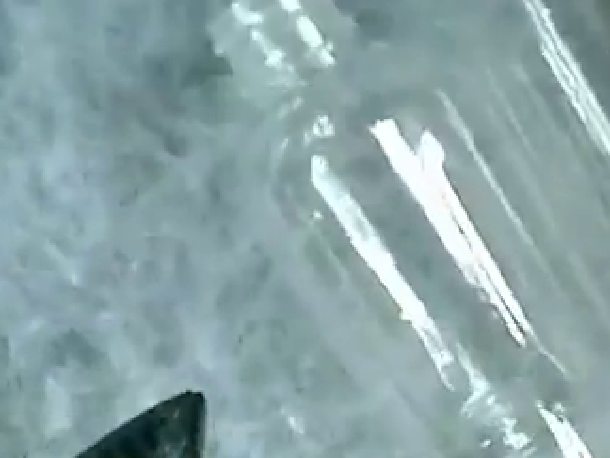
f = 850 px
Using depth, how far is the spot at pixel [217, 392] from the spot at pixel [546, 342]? Roughly 0.065 m.
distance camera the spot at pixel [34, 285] Roughly 0.149 m.
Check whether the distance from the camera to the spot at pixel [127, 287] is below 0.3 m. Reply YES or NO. YES.
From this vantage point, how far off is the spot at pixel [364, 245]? Roughly 0.156 m.
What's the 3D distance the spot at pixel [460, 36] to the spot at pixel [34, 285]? Roughly 0.086 m.
